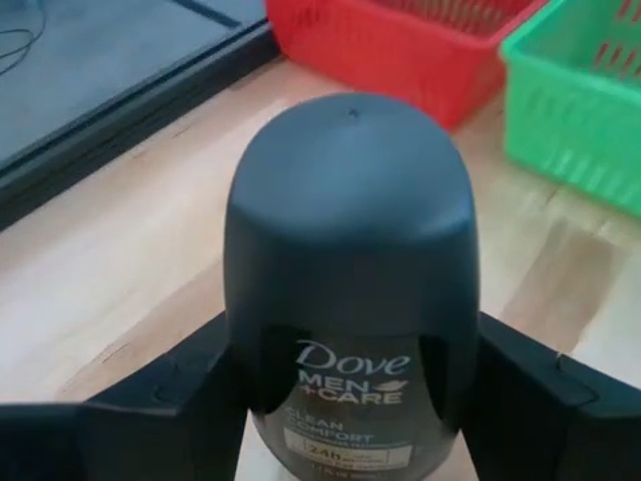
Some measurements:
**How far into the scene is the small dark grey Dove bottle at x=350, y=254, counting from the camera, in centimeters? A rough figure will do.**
6

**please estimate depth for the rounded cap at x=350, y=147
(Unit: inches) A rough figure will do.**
3

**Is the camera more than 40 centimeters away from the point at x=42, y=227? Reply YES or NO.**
NO.

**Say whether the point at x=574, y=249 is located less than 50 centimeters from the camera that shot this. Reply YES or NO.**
YES.

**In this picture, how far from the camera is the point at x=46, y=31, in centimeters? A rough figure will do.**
218

